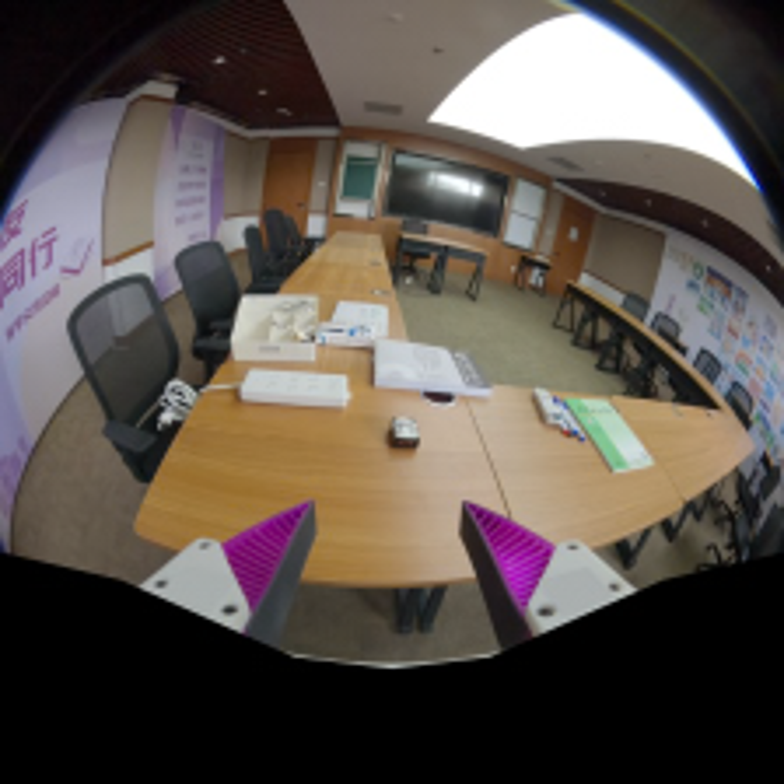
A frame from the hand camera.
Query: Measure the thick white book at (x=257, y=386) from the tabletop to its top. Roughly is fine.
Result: 29 mm
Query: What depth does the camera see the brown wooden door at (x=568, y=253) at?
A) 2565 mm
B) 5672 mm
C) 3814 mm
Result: B
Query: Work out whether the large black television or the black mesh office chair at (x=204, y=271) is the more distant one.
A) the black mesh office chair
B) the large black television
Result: B
